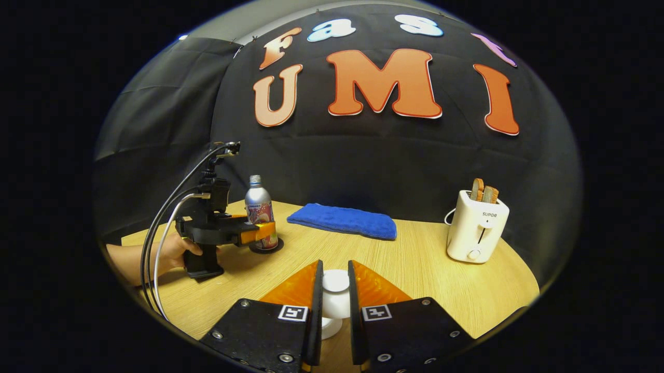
> Do you think the wooden table at 425,269 or the white teacup lid at 335,286 is closer to the camera?
The white teacup lid.
> What is the depth value of pixel 258,126? No need to be exact.
688 mm.
> camera to pixel 377,159 distance pls
No need to be exact.
528 mm.
